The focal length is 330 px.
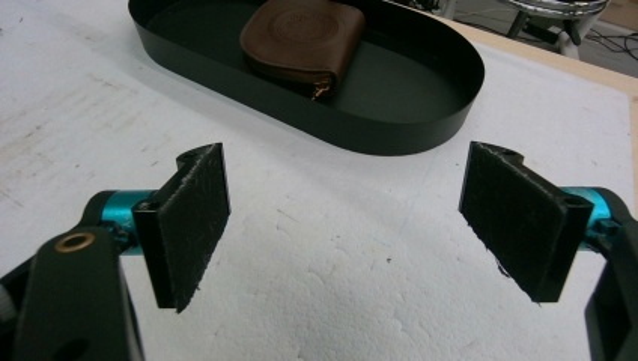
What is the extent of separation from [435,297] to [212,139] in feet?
0.53

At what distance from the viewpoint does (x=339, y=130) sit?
8.20 inches

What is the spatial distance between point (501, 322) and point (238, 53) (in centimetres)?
26.8

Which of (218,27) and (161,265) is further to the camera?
(218,27)

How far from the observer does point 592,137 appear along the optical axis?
0.794 ft

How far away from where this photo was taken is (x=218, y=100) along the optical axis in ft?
0.79

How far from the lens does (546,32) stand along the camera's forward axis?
1.68m

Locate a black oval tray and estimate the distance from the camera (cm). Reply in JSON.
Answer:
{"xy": [422, 97], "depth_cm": 25.8}

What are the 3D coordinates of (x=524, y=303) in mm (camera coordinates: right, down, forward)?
(102, 61, 160)

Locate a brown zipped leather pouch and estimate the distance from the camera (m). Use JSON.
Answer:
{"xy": [301, 35], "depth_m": 0.247}

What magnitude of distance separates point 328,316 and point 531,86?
26.3 centimetres

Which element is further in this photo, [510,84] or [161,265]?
[510,84]

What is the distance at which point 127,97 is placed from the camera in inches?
9.34

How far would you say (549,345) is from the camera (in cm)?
14.9

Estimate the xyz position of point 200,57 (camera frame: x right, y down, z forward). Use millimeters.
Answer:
(-82, -86, 228)

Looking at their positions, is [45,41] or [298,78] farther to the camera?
[45,41]

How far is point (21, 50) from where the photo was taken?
26.4cm

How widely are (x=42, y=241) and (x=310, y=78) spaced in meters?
0.18

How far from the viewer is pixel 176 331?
143 mm
